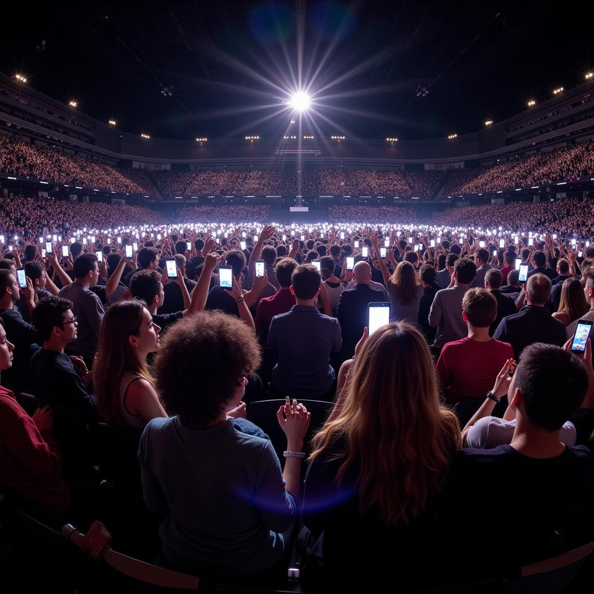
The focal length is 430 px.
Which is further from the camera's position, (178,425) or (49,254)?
(49,254)

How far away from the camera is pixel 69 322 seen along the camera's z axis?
3.23 meters

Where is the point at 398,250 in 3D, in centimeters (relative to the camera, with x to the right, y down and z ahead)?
(308, -140, 1300)

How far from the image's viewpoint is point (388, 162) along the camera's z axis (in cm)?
5922

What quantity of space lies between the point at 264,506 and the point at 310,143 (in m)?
61.7

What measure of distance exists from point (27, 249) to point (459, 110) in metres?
49.3

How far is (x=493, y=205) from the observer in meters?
42.5

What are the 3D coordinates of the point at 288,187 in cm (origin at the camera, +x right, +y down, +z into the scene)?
(-107, -1386, 5419)

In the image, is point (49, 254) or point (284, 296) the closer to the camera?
point (284, 296)

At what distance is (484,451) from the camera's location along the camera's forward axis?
6.09ft

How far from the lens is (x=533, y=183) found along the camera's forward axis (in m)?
34.9

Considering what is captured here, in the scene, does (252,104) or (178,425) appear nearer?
(178,425)

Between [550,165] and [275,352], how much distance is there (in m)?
38.5

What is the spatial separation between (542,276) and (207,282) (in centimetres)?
344

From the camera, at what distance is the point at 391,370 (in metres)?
1.77

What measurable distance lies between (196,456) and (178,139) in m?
65.2

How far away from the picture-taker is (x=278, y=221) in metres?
52.5

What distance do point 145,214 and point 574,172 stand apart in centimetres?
4165

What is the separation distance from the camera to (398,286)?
6.06 m

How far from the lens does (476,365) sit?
3447 millimetres

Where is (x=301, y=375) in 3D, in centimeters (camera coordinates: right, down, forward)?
(4, 73, 398)

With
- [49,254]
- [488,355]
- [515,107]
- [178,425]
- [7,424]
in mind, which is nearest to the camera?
[178,425]

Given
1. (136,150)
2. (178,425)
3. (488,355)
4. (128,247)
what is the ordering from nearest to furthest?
1. (178,425)
2. (488,355)
3. (128,247)
4. (136,150)
